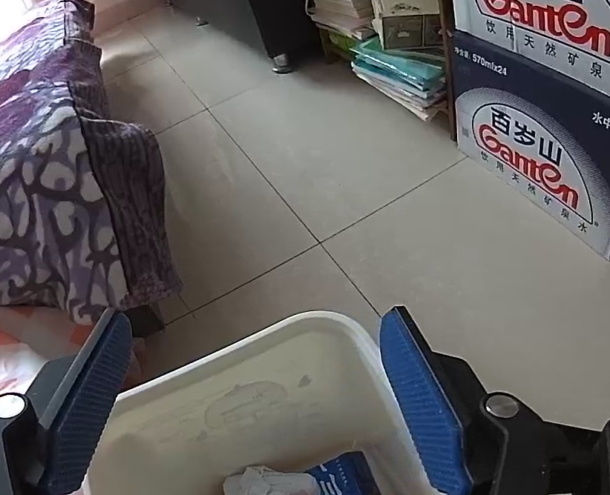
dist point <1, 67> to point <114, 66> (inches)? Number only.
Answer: 35
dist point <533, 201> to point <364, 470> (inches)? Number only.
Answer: 19
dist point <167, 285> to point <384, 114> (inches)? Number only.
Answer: 24
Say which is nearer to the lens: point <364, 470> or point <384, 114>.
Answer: point <364, 470>
